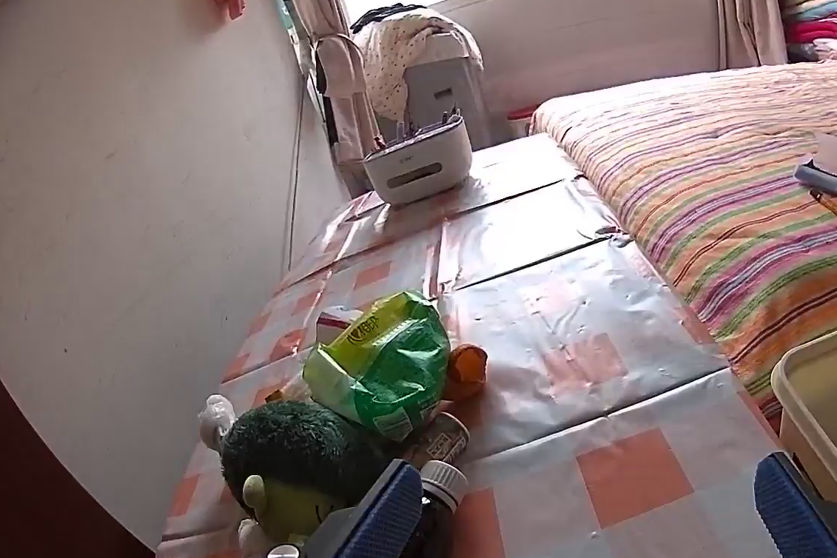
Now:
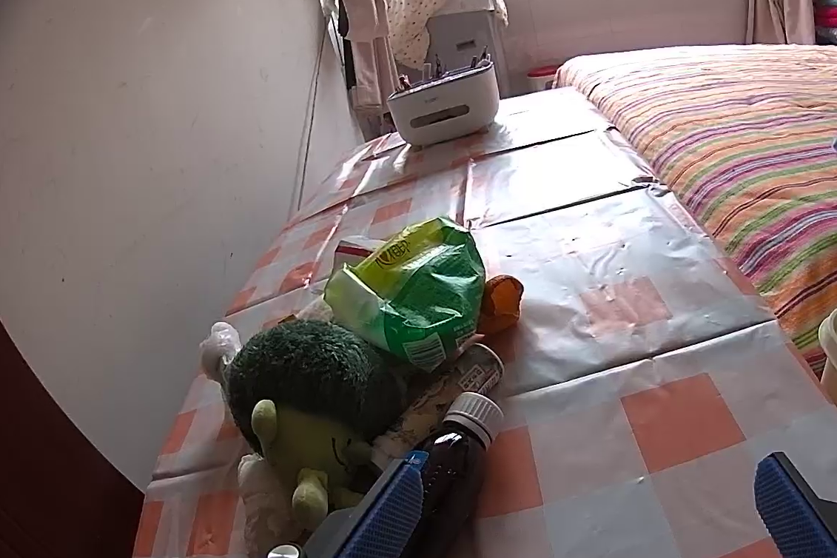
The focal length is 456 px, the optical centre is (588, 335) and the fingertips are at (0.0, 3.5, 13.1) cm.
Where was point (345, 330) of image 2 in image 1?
[322, 407]
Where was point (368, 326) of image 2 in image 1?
[343, 403]
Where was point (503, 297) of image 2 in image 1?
[468, 364]
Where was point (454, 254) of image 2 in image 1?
[418, 329]
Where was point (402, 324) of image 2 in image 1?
[371, 401]
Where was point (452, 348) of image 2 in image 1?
[418, 419]
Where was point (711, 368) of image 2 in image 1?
[664, 422]
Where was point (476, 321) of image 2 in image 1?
[440, 392]
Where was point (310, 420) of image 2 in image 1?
[295, 491]
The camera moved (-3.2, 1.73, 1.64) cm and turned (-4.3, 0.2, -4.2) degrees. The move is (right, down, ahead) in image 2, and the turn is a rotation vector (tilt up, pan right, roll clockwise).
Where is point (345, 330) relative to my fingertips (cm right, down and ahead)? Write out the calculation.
Same point in image 1: (322, 407)
Lens distortion: too large to triangulate
Depth by eye: about 23.4 cm
Right of the camera: about -13.8 cm
Down from the camera: about -0.3 cm
Offset = (right, down, depth) - fingertips = (-13.8, -0.3, 23.4) - (0.0, 3.5, 13.1) = (-13.8, -3.8, 10.3) cm
Between the fingers? no
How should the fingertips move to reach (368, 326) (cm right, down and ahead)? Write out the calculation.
Same point in image 1: (343, 403)
Lens distortion: too large to triangulate
Depth by eye: about 24.8 cm
Right of the camera: about -13.0 cm
Down from the camera: about -0.5 cm
Offset = (right, down, depth) - fingertips = (-13.0, -0.5, 24.8) - (0.0, 3.5, 13.1) = (-13.0, -4.0, 11.7) cm
Between the fingers? no
